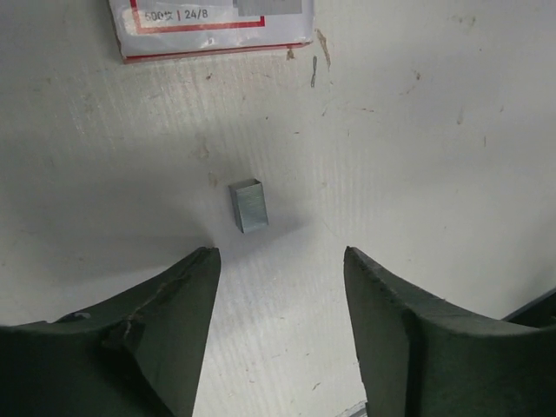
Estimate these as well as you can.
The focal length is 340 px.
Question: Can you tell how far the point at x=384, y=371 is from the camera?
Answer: 0.087 meters.

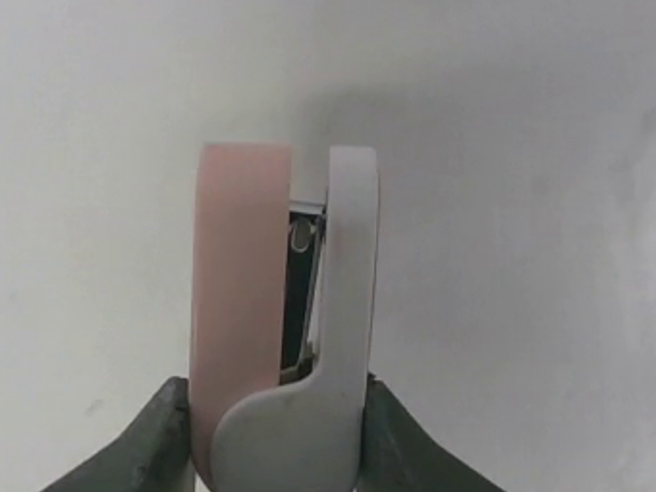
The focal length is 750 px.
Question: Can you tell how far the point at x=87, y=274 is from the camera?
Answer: 0.201 meters.

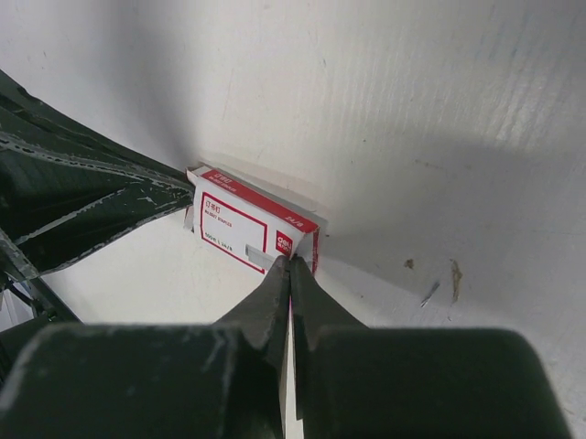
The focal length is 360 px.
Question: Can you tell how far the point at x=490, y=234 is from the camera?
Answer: 0.109 meters.

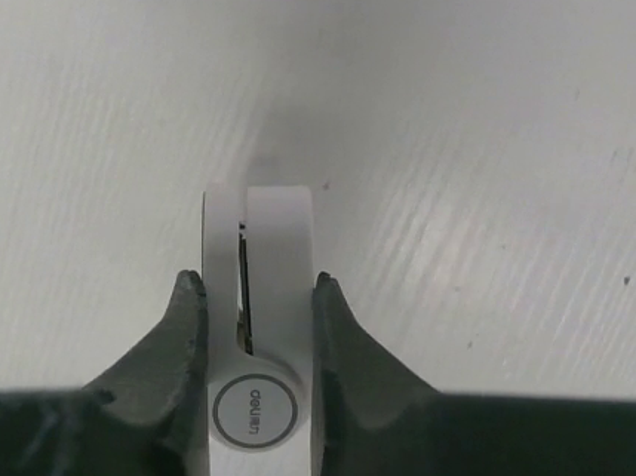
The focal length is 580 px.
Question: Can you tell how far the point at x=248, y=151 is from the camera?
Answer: 0.179 meters.

